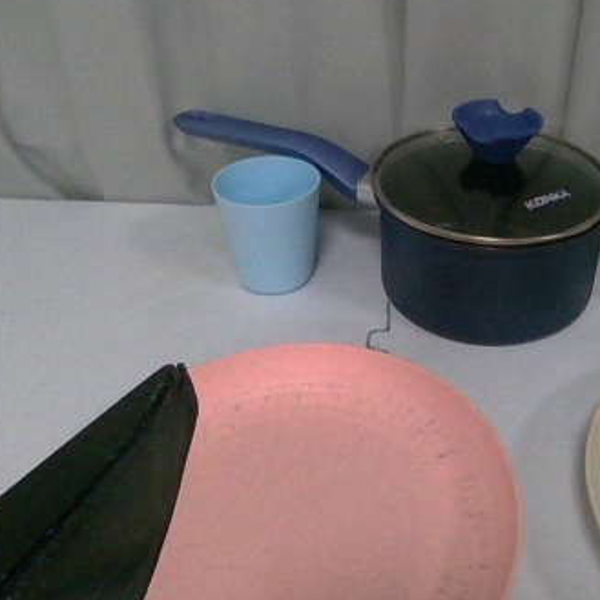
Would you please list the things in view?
There is a pink plate, a light blue cup, a dark blue pot with a lid, part of a pale round object at the right edge, and a black gripper part, all in front of a grey curtain.
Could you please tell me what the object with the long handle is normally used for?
Cooking food
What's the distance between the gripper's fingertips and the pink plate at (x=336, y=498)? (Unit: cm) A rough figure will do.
roughly 31 centimeters
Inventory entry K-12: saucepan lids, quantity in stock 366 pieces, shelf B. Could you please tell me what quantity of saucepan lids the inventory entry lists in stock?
The entry lists 366 pieces in stock.
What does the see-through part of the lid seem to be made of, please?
Glass
